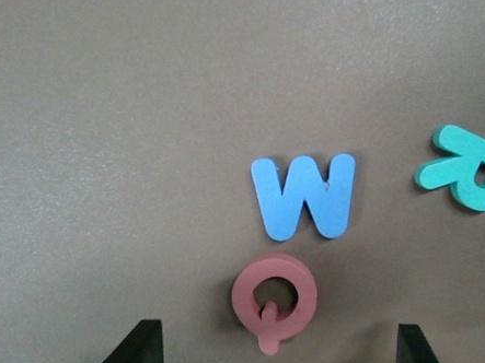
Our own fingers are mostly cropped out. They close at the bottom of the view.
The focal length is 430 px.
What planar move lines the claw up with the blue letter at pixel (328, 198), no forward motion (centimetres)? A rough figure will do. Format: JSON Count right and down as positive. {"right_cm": 2, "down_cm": -6}
